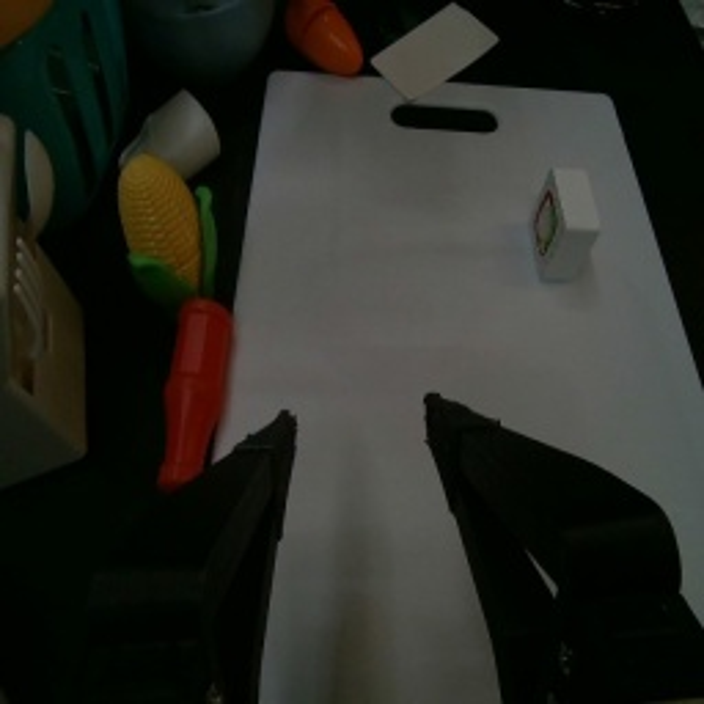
| the white board seen at [413, 303]-the surface at [551, 94] closer to camera | white board seen at [413, 303] |
| camera-nearest of the surface at [292, 144] and the surface at [639, 358] | surface at [639, 358] |
| camera depth of the surface at [460, 320] (cm) | 25 |
